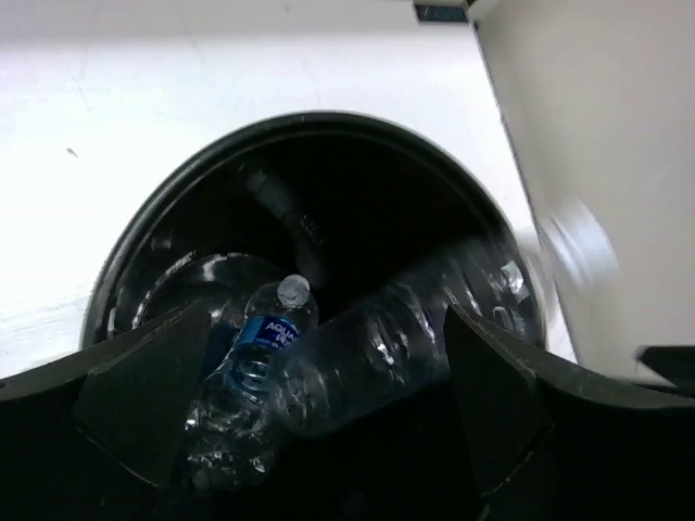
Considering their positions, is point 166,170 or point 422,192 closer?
point 422,192

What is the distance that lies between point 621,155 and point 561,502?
678mm

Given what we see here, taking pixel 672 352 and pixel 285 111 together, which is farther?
pixel 285 111

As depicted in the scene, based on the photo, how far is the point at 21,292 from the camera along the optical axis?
1.163 feet

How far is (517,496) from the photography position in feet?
0.289

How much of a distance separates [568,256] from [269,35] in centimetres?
58.0

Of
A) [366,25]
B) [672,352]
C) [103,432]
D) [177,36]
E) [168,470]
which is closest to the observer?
[103,432]

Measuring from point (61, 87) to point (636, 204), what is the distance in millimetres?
725

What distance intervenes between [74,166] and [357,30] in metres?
0.389

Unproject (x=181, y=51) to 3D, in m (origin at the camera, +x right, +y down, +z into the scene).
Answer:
(-0.167, -0.226, 0.447)

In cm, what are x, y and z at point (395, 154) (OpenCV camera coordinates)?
(3.1, -5.9, 23.0)

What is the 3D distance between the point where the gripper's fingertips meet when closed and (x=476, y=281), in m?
0.143

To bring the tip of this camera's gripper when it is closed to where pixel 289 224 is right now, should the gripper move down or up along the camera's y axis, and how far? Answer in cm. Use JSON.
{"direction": "up", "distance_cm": 4.7}

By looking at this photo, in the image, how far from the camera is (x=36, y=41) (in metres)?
0.387

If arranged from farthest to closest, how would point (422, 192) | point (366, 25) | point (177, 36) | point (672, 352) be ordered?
point (366, 25) > point (177, 36) > point (672, 352) > point (422, 192)

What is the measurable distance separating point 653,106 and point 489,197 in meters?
0.487

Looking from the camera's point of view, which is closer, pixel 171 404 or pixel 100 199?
pixel 171 404

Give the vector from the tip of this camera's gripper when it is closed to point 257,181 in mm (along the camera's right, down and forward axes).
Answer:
(-41, -63, 91)

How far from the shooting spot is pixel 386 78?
0.572m

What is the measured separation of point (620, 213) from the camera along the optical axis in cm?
63.0

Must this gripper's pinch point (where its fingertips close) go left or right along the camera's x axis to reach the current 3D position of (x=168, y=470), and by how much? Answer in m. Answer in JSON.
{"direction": "left", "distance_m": 0.042}

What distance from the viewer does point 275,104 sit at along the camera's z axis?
48.8cm

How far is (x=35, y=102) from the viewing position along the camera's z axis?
1.246ft

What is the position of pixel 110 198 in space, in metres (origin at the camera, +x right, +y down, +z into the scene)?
(-0.214, -0.062, 0.396)

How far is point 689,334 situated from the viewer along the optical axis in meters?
0.601

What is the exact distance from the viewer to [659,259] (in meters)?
0.604

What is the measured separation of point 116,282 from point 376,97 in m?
0.481
